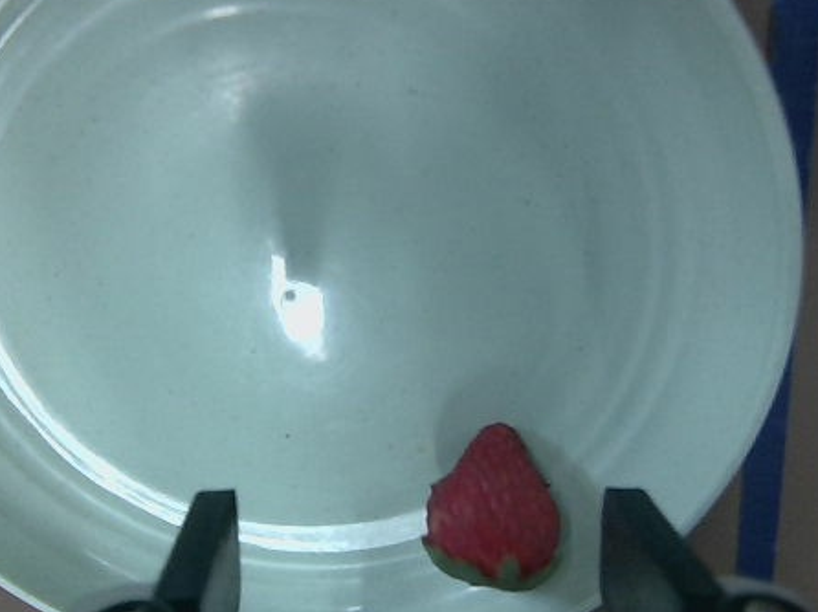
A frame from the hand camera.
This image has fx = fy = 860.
**How far should the jaws open to grab the strawberry at x=494, y=521?**
2.9 cm

**Depth estimate for the plate at x=261, y=191, please.**
17.4 cm

